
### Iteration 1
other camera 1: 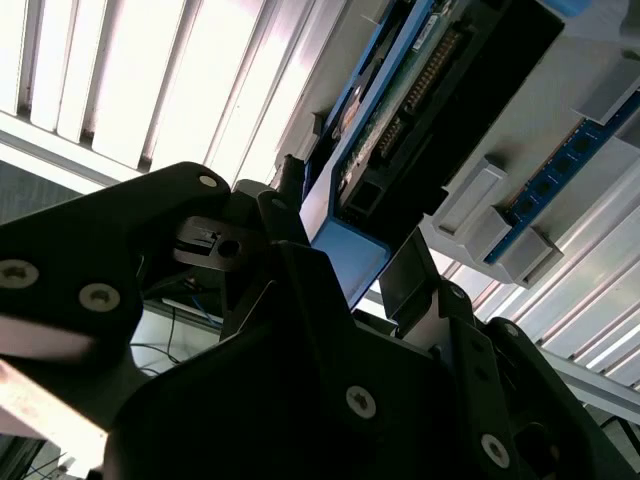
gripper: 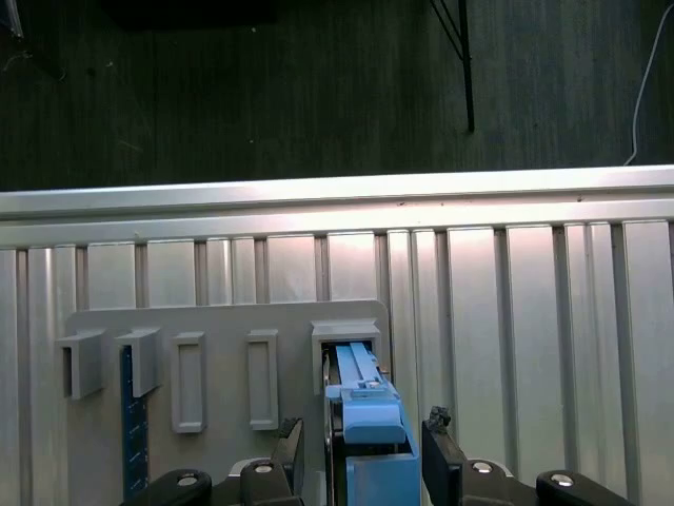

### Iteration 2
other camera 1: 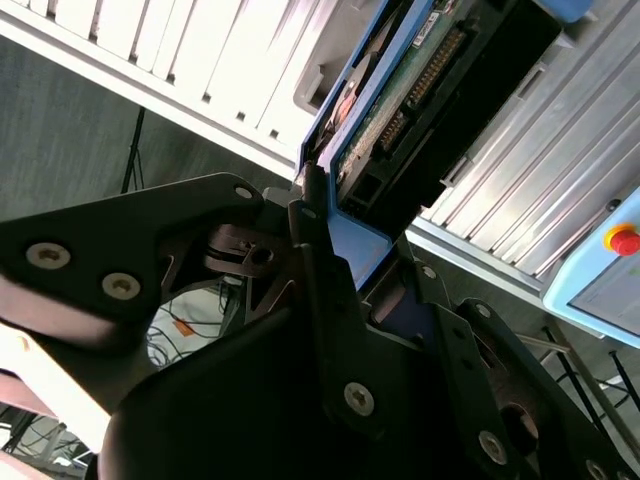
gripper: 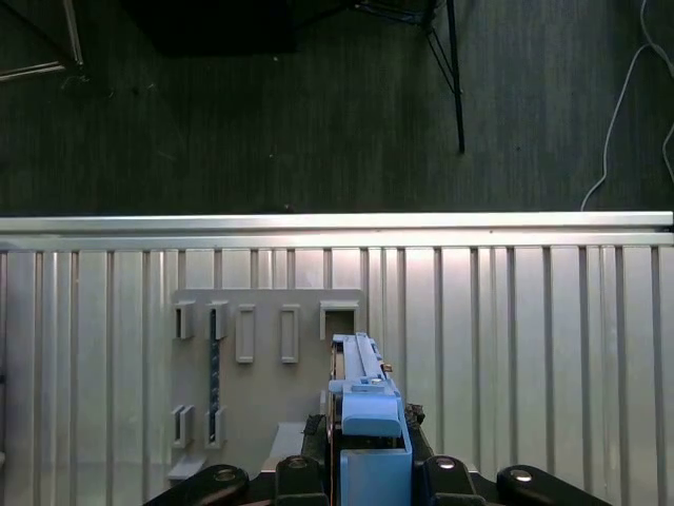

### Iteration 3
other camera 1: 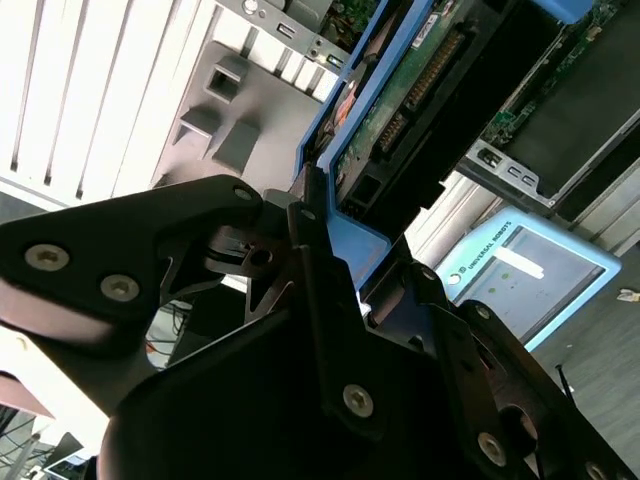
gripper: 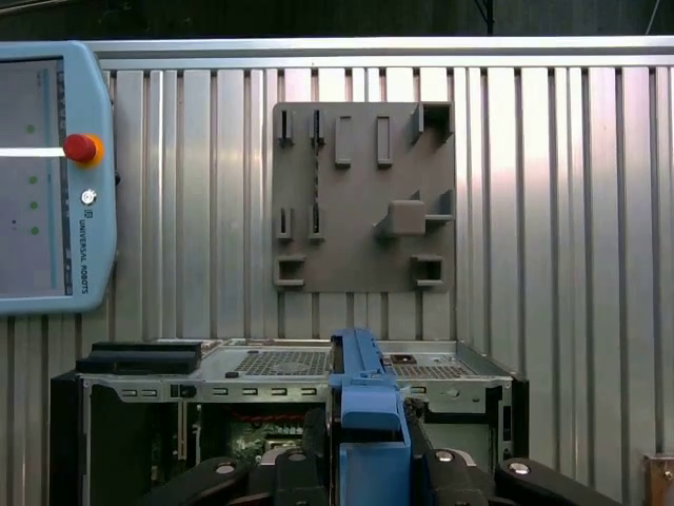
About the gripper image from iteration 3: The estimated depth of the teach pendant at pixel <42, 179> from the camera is 18 in.
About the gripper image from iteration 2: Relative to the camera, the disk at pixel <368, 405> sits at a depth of 5 in.
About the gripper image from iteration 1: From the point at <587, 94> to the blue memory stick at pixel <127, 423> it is 52 in.
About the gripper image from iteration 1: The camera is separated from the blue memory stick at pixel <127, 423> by 9 in.
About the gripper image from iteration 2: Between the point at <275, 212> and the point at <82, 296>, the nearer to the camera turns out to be the point at <82, 296>.
